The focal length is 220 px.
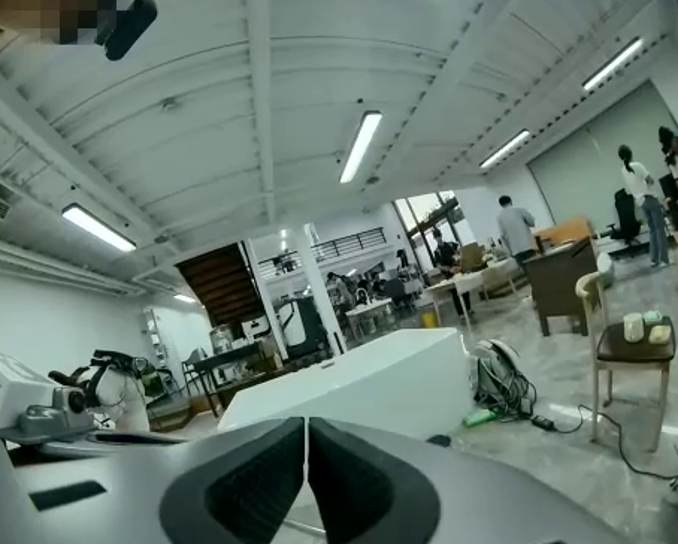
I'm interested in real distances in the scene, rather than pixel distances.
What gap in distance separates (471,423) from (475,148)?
182.64 inches

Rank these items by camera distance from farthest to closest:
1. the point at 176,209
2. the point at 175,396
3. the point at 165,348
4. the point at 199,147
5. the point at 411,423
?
the point at 165,348 > the point at 175,396 > the point at 176,209 > the point at 199,147 > the point at 411,423

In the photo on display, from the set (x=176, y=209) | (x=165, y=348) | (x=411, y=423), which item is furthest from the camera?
(x=165, y=348)

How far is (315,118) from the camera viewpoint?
2.260 metres

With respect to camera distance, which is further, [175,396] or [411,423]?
[175,396]

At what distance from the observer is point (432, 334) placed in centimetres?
142.7

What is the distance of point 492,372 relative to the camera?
3.823ft

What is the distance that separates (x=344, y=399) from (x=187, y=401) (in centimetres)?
341.4

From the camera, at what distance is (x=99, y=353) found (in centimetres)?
92.6

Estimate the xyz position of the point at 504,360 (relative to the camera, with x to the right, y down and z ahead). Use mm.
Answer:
(999, 489, 1150)

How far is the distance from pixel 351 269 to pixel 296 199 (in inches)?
68.55

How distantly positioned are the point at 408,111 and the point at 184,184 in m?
2.858

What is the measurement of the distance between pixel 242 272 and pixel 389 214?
3.312 meters

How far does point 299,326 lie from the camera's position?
388.1 cm

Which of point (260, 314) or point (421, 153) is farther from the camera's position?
point (260, 314)

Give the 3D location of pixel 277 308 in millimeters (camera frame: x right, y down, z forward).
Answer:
(-1161, 680, 4084)

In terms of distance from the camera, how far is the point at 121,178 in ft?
5.363

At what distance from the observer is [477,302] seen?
4397 millimetres

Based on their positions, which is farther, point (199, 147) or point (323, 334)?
point (323, 334)

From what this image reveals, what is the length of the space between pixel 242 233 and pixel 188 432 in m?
3.171

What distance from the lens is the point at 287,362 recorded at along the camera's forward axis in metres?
3.571

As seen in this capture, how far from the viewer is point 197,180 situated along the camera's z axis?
2.301m

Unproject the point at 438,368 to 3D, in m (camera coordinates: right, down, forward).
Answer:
(0.582, 0.532, 1.185)
